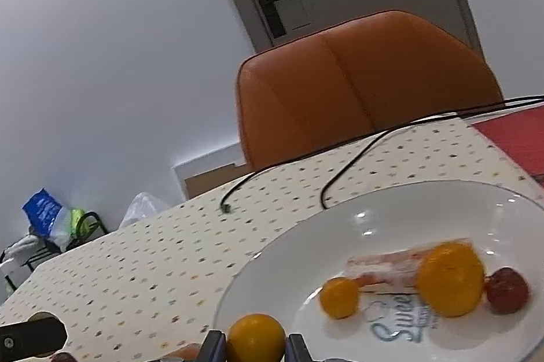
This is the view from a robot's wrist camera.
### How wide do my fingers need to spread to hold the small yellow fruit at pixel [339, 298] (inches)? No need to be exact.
1 in

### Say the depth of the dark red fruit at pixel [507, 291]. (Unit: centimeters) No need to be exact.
20 cm

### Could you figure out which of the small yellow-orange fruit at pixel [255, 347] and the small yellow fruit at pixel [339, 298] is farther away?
The small yellow fruit

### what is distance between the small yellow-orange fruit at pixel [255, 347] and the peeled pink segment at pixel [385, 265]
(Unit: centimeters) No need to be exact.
16 cm

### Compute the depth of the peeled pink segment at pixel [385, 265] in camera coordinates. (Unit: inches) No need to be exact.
10 in

